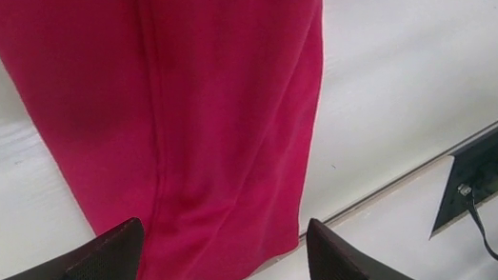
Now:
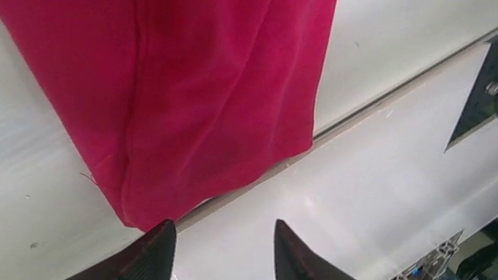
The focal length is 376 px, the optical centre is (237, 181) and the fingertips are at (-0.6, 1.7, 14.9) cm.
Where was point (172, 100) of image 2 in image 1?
[180, 226]
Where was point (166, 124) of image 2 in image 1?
[175, 242]
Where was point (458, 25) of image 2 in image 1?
[424, 142]
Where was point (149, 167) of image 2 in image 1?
[161, 272]
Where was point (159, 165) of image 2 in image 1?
[169, 270]
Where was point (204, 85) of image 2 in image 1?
[204, 215]
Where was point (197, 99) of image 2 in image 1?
[199, 225]
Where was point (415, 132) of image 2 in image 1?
[396, 226]
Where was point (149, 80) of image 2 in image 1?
[164, 211]
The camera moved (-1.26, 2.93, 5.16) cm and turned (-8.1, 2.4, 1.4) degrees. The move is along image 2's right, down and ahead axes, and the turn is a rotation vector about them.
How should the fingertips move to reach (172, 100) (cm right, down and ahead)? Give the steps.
In image 1: (180, 226)
Lens distortion: small
Without the rotation = (180, 226) rotated by (8.1, -2.4, -1.4) degrees = (165, 174)
Disparity in y = 174 - 100 = 74 px
Pixels from centre = 174 - 181 = -7 px
Depth = (focal length × move down - pixels from centre × move ahead) / disparity = (376 × 2.93 - (-7) × 5.16) / 74 = (1101.68 - (-36.12)) / 74 = 1137.8 / 74 = 15.4 cm
Right of the camera = (x - centre x) × depth / focal length = (172 - 237) × 15.4 / 376 = -2.7 cm
Down from the camera = (y - centre y) × depth / focal length = (100 - 181) × 15.4 / 376 = -3.3 cm
Offset = (right, down, depth) - fingertips = (-2.7, -3.3, 15.4) - (-0.6, 1.7, 14.9) = (-2.1, -5.0, 0.5) cm
Would the fingertips close on that exact spot? no
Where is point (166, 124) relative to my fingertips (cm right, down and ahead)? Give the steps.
In image 1: (175, 242)
Lens distortion: small
Without the rotation = (175, 242) rotated by (8.1, -2.4, -1.4) degrees = (160, 190)
Disparity in y = 190 - 124 = 66 px
Pixels from centre = 190 - 181 = 9 px
Depth = (focal length × move down - pixels from centre × move ahead) / disparity = (376 × 2.93 - 9 × 5.16) / 66 = (1101.68 - 46.44) / 66 = 1055.24 / 66 = 16.0 cm
Right of the camera = (x - centre x) × depth / focal length = (166 - 237) × 16.0 / 376 = -3.0 cm
Down from the camera = (y - centre y) × depth / focal length = (124 - 181) × 16.0 / 376 = -2.4 cm
Offset = (right, down, depth) - fingertips = (-3.0, -2.4, 16.0) - (-0.6, 1.7, 14.9) = (-2.4, -4.1, 1.1) cm
Would the fingertips close on that exact spot? no
